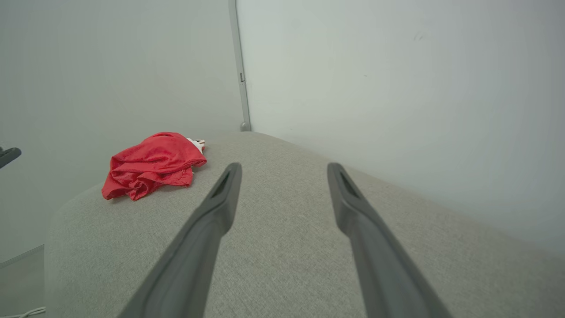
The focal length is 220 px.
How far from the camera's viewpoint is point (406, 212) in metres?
0.342

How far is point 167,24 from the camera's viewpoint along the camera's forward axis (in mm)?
681

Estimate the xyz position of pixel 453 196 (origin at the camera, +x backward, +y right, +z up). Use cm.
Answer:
(-49.7, 41.0, -9.6)

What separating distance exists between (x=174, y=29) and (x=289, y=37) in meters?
0.382

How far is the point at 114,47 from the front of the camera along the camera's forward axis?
1.984ft

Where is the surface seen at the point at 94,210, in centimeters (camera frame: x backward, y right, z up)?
(-37.0, -33.3, -9.8)

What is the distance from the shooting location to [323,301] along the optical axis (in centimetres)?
22.3

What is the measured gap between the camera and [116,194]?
38.7cm

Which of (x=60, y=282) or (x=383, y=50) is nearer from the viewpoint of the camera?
(x=60, y=282)

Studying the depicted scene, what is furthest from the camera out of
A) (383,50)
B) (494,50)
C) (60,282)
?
(383,50)

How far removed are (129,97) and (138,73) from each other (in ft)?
0.260

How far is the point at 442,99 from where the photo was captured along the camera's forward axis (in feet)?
1.487

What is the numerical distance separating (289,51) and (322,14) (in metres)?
0.161

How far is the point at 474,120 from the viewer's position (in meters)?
0.423

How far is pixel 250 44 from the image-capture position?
84.2 centimetres

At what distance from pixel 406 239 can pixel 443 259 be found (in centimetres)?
4.6

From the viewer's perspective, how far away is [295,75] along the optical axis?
730 mm

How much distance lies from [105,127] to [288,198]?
0.649m

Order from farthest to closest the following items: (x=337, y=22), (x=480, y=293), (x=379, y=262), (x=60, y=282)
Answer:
(x=337, y=22) > (x=60, y=282) > (x=480, y=293) > (x=379, y=262)

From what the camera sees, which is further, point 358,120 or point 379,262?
point 358,120

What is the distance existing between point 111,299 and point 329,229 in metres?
0.283

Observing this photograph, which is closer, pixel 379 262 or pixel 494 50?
pixel 379 262

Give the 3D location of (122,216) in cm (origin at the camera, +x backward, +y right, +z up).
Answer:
(-35.0, -26.6, -10.1)
